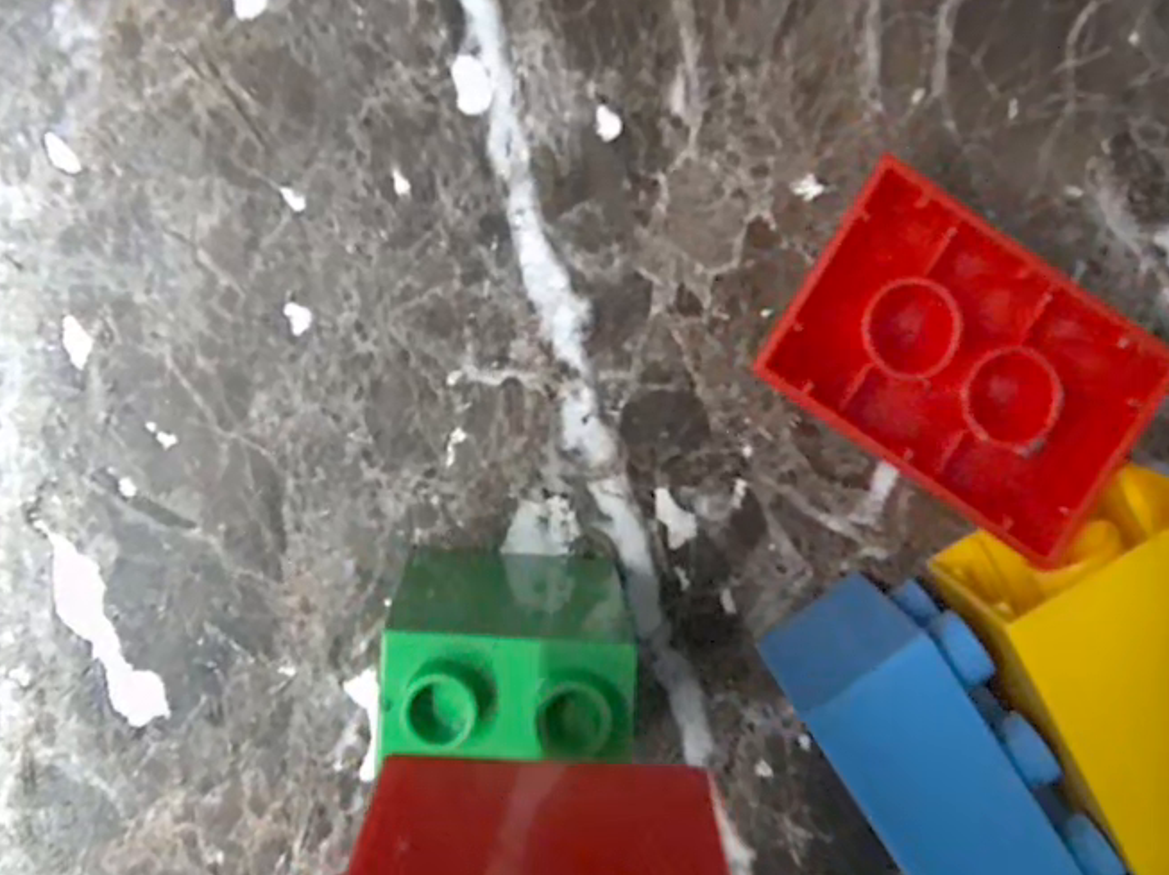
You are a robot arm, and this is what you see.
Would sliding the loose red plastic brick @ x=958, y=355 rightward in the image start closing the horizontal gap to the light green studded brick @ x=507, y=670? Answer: No
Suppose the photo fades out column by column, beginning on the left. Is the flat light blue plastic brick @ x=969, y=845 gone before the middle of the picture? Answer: No
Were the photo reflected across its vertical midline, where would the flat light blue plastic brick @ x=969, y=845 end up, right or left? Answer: Left
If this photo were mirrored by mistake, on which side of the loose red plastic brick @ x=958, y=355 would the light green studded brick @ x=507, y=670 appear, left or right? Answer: Right
